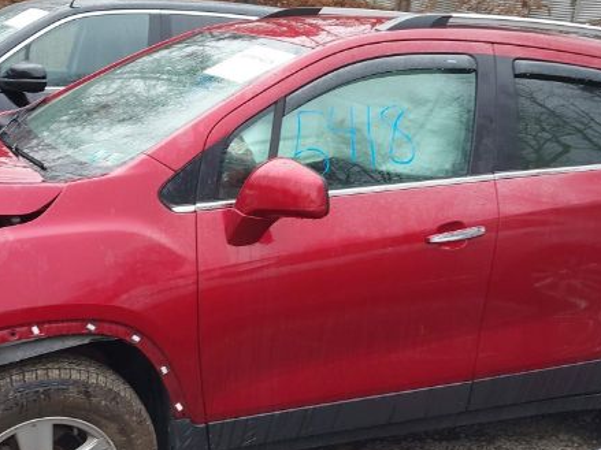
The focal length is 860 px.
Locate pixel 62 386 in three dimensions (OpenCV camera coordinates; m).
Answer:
(-0.75, 0.51, 2.67)

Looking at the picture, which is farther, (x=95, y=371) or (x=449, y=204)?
(x=449, y=204)

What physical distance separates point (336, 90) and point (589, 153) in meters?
1.16

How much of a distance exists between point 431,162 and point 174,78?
1.08 metres

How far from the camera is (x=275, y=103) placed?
305 centimetres

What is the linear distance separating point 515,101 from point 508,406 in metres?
1.26

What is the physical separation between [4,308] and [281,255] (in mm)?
917

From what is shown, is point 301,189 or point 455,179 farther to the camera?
point 455,179

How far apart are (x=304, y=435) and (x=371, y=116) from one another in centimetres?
122

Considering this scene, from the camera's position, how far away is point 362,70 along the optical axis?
3.23 m

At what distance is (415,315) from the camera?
322cm

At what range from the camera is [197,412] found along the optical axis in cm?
293

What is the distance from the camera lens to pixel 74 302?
2.63 m

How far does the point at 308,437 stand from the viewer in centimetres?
320

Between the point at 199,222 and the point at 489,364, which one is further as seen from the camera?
the point at 489,364

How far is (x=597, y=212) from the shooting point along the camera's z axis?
352cm

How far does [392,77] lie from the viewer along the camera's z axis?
3300mm

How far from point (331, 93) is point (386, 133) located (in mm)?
268

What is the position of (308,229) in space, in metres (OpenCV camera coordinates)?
(0.03, 0.01, 2.99)

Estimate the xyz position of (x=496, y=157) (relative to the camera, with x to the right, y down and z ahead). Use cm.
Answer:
(76, -26, 340)

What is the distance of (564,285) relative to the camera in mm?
3509
